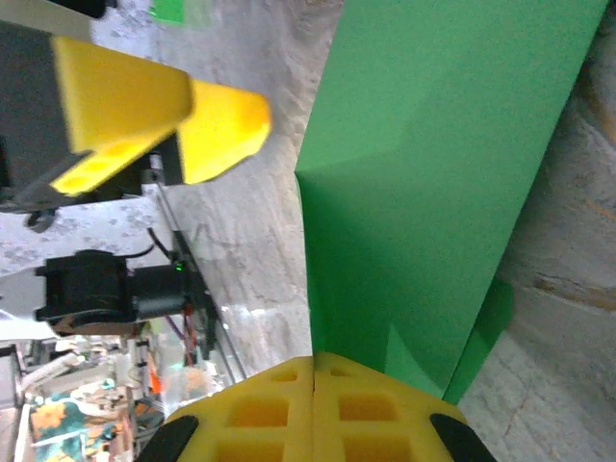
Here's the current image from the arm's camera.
In terms of depth, which comes first from the camera: pixel 421,82 or pixel 342,67? Tell me briefly.
=> I'd say pixel 421,82.
is the camera less than 0.8 m away from pixel 62,322
=> Yes
How far is pixel 397,73 from where the picture was taken, in meters? Tell me briefly.
=> It's roughly 0.119 m from the lens.
Checking: how far is pixel 147,298 from my camera right now, in meters? Tell me briefly.
=> Looks like 0.421 m.
How far is pixel 536,445 from where the picture was taken, in meters? Tell me briefly.
=> The camera is 0.096 m from pixel 536,445.
